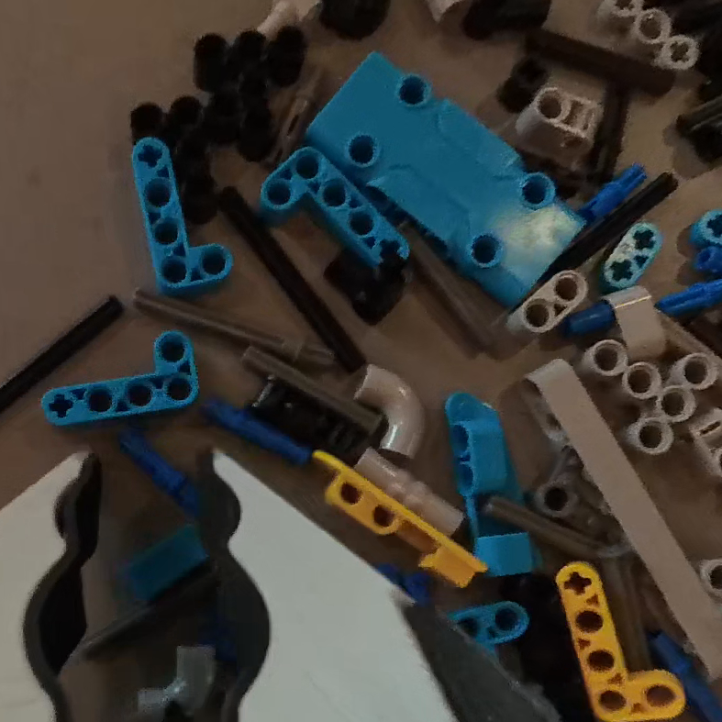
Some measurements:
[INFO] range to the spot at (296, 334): 16.5 centimeters
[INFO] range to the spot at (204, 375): 15.7 centimeters
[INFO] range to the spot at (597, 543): 16.2 centimeters
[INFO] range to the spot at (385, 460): 16.2 centimeters
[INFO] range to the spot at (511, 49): 19.5 centimeters
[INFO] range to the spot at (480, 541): 15.6 centimeters
